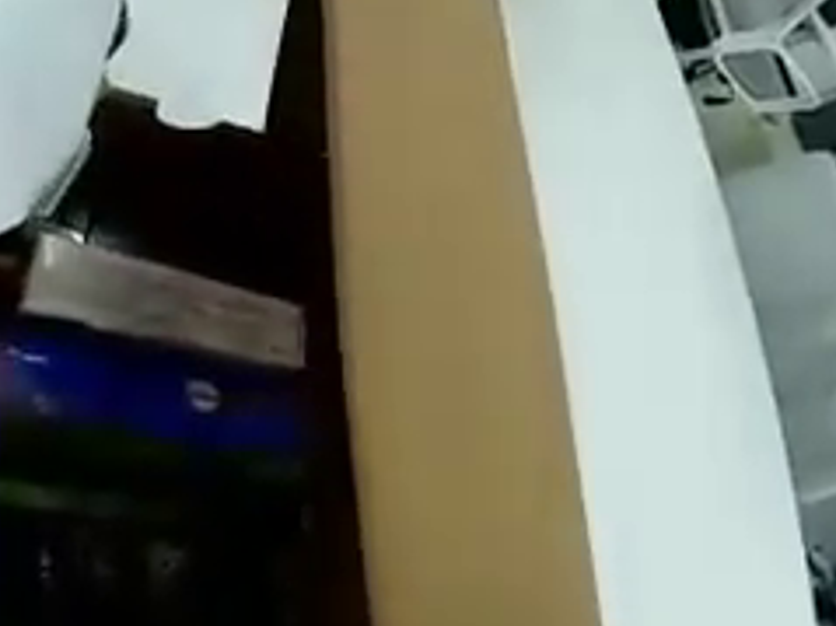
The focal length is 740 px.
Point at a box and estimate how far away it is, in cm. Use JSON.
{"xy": [407, 162], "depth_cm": 13.5}
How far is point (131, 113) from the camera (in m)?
0.245
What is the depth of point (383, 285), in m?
0.127
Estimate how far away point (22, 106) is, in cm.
12.9
